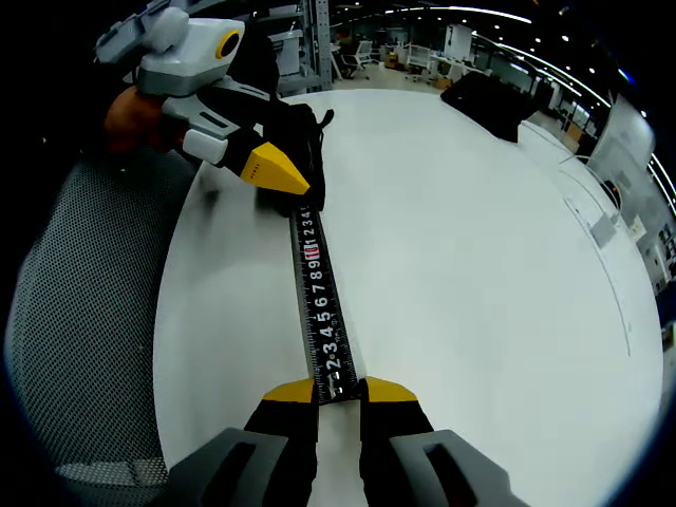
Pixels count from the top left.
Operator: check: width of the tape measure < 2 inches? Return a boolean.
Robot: True
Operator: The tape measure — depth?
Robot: ~4.6 inches
